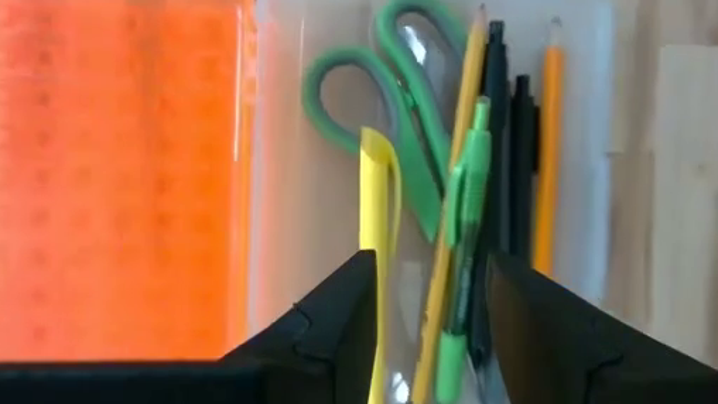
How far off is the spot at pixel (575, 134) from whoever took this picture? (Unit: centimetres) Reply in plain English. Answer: Relative to the camera, the spot at pixel (575, 134) sits at a depth of 20.2 centimetres.
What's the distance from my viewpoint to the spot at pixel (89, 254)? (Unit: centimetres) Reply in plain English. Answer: The camera is separated from the spot at pixel (89, 254) by 21.0 centimetres.
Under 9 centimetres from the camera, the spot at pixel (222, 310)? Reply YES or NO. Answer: NO
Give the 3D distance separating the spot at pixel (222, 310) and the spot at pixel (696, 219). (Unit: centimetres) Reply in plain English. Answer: The actual distance between the spot at pixel (222, 310) and the spot at pixel (696, 219) is close to 22.2 centimetres.
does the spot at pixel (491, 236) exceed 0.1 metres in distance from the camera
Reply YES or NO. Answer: YES
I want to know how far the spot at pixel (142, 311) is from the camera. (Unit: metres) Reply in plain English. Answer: The spot at pixel (142, 311) lies at roughly 0.210 metres from the camera.
